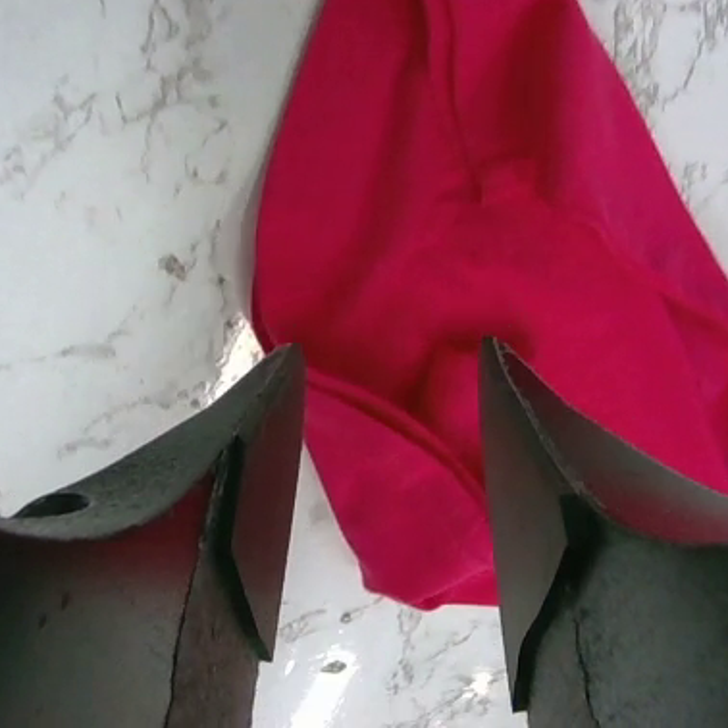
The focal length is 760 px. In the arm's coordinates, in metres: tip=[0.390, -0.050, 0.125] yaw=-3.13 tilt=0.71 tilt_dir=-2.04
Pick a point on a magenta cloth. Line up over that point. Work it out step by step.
Magenta cloth: at (468, 183)
Spot straight below the gripper: (270, 245)
Gap right in the picture: about 0.070 m
Gap up in the picture: about 0.016 m
Picture right, in the arm's axes = (cos(yaw), sin(yaw)) = (cos(-3.13), sin(-3.13)) = (-1.000, -0.012)
Picture up, in the arm's axes = (-sin(yaw), cos(yaw)) = (0.012, -1.000)
Move = gap right * picture right + gap up * picture up = 0.070 * (-1.000, -0.012) + 0.016 * (0.012, -1.000) = (-0.070, -0.017) m
New position = tip + move = (0.390, -0.050) + (-0.070, -0.017) = (0.320, -0.067) m
Length of the move = sqrt((-0.070)^2 + (-0.017)^2) = 0.072 m
Lined up before the move (within 0.02 m)? 0.072 >= 0.02, so no
